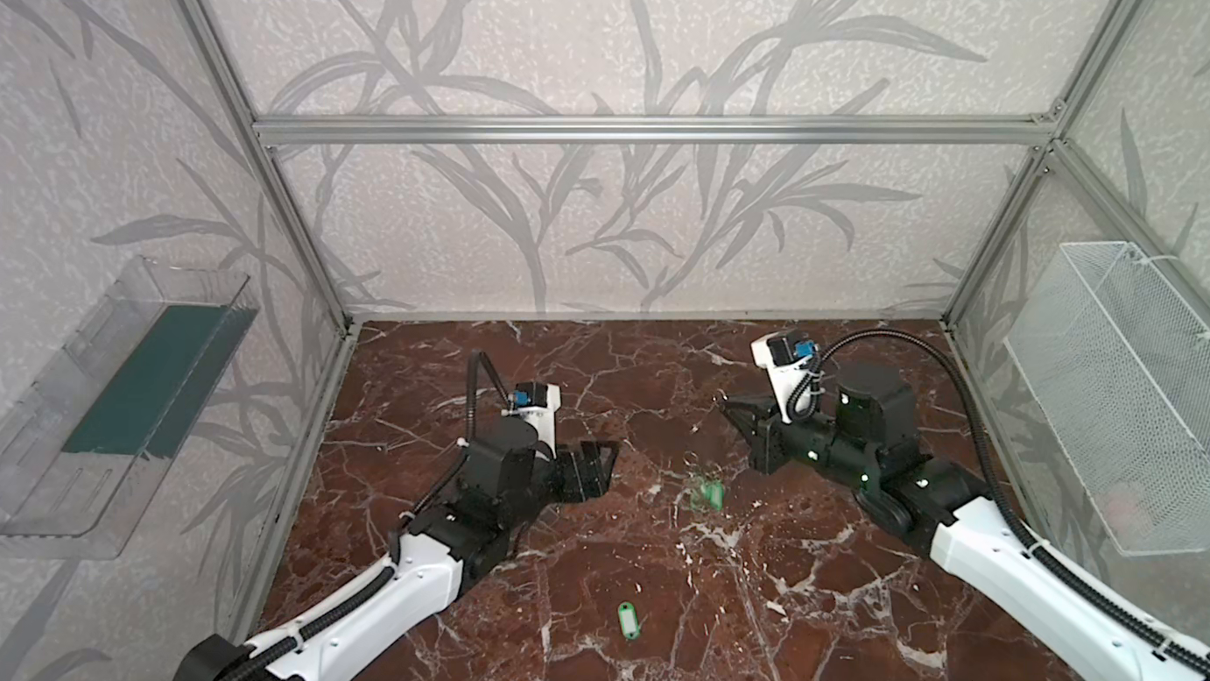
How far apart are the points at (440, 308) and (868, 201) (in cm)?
81.5
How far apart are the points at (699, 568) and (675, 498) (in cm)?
11.5
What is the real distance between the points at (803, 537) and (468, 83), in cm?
82.4
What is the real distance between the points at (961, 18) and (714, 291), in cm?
56.7
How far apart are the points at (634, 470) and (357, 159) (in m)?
0.662
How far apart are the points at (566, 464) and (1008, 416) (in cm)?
84.6
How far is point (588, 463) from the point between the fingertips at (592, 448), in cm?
9.6
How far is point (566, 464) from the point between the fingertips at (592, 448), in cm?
10.6
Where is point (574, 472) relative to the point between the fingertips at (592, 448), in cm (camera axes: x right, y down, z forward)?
-1.5, 1.6, -10.6
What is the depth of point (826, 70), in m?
0.930
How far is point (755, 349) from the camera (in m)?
0.684
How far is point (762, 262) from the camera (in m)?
1.203
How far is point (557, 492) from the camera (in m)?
0.740
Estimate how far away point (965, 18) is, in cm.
87.9
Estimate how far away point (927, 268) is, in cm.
121.1
